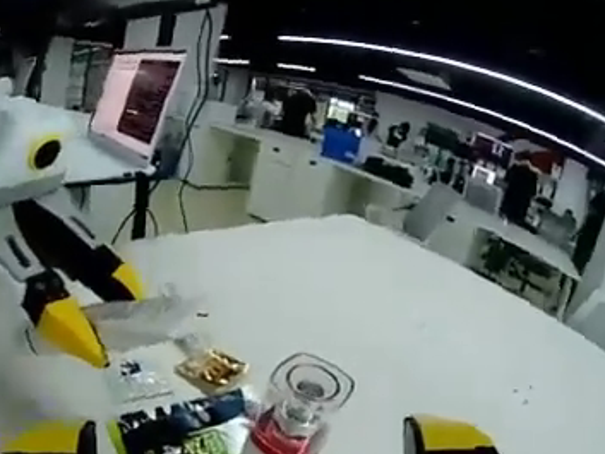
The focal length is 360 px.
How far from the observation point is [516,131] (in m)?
4.629

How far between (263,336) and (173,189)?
3.458 metres

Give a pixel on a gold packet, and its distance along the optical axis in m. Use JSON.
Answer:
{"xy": [211, 365], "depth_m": 0.378}

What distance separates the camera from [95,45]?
4.286 meters

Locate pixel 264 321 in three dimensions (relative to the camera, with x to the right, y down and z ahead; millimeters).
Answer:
(-52, 134, 501)

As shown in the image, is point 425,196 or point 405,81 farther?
point 405,81

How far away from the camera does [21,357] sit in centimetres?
28.1

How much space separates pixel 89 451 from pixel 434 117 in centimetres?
583.5

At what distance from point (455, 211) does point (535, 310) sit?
1.524 meters

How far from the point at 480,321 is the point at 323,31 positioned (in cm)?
501.2

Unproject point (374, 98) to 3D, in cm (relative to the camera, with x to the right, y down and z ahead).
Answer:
(119.2, -206.3, 550.6)

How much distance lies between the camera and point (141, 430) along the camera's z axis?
0.262 m

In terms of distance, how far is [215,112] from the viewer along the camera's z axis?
360.7 cm

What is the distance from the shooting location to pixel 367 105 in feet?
17.918

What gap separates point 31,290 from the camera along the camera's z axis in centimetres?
16.5

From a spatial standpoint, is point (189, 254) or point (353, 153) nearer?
point (189, 254)

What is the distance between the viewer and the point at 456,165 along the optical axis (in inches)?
188.40

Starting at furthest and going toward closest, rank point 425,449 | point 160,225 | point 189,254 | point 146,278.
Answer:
point 160,225, point 189,254, point 146,278, point 425,449
